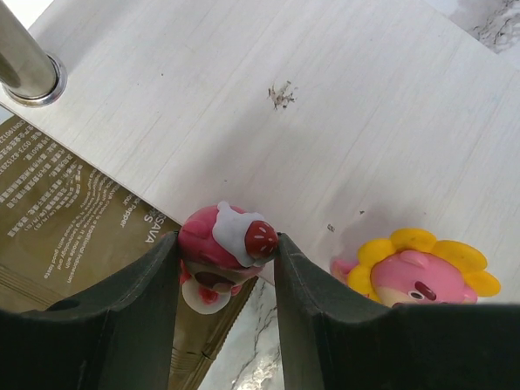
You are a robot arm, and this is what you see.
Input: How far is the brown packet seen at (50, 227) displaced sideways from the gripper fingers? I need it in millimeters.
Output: 109 to the left
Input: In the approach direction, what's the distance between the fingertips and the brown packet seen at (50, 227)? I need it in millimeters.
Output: 35
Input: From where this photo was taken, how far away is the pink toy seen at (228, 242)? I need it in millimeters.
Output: 130
